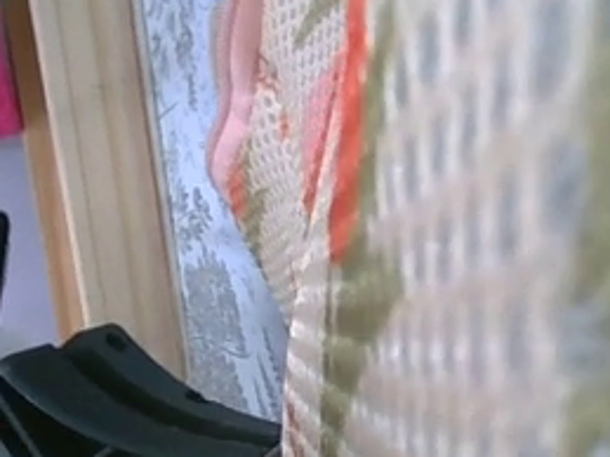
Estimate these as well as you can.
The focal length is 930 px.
In camera coordinates, the spot at pixel x=453, y=29 has a depth of 3 inches.
The spot at pixel x=175, y=57 appears at a camera distance of 18 inches.
From where the picture was taken, the spot at pixel x=111, y=137 is about 20 inches away.
